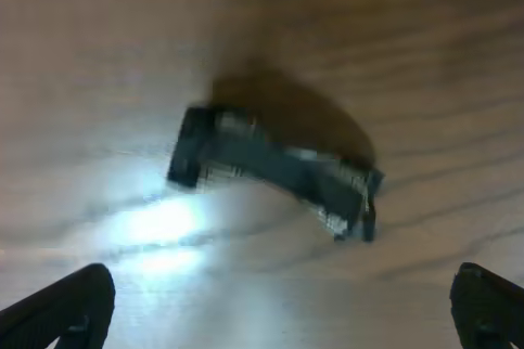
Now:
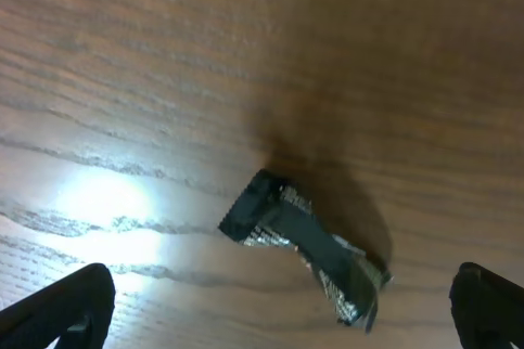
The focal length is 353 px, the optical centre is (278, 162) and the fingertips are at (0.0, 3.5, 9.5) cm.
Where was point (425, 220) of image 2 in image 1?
[397, 102]
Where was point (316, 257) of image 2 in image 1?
[273, 178]
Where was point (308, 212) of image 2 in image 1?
[248, 136]
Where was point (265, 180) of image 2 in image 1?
[197, 117]
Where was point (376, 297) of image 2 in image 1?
[368, 201]
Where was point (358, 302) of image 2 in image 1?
[343, 212]
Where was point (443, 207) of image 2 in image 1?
[412, 81]
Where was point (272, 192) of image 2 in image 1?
[208, 127]
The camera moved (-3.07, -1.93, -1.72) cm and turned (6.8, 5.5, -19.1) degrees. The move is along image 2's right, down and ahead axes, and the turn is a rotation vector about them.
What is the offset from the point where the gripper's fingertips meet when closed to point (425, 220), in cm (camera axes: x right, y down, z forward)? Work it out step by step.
In image 1: (397, 102)
Lens distortion: small
Corrected for the turn = (397, 102) rotated by (-6.8, -5.5, 19.1) degrees = (366, 180)
Parallax in x = 366 − 425 = -59 px
Pixels from centre = 366 − 278 = 88 px
Depth = (focal length × move right − pixels from centre × move ahead) ÷ parallax = (353 × (-3.07) − 88 × (-1.72)) ÷ (-59) = (-1083.71 − (-151.36)) ÷ (-59) = -932.35 ÷ (-59) = 15.8 cm
Right of the camera = (x − centre x) × depth ÷ focal length = (425 − 278) × 15.8 ÷ 353 = 6.6 cm
Down from the camera = (y − centre y) × depth ÷ focal length = (220 − 162) × 15.8 ÷ 353 = 2.6 cm
Offset = (right, down, depth) − fingertips = (6.6, 2.6, 15.8) − (0.0, 3.5, 9.5) = (6.6, -0.9, 6.3) cm
Between the fingers? no
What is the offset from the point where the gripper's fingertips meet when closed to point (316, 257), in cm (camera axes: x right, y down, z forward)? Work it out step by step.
In image 1: (273, 178)
Lens distortion: small
Corrected for the turn = (273, 178) rotated by (-6.8, -5.5, 19.1) degrees = (227, 212)
Parallax in x = 227 − 316 = -89 px
Pixels from centre = 227 − 278 = -51 px
Depth = (focal length × move right − pixels from centre × move ahead) ÷ parallax = (353 × (-3.07) − (-51) × (-1.72)) ÷ (-89) = (-1083.71 − 87.72) ÷ (-89) = -1171.43 ÷ (-89) = 13.2 cm
Right of the camera = (x − centre x) × depth ÷ focal length = (316 − 278) × 13.2 ÷ 353 = 1.4 cm
Down from the camera = (y − centre y) × depth ÷ focal length = (257 − 162) × 13.2 ÷ 353 = 3.6 cm
Offset = (right, down, depth) − fingertips = (1.4, 3.6, 13.2) − (0.0, 3.5, 9.5) = (1.4, 0.1, 3.7) cm
Between the fingers? no
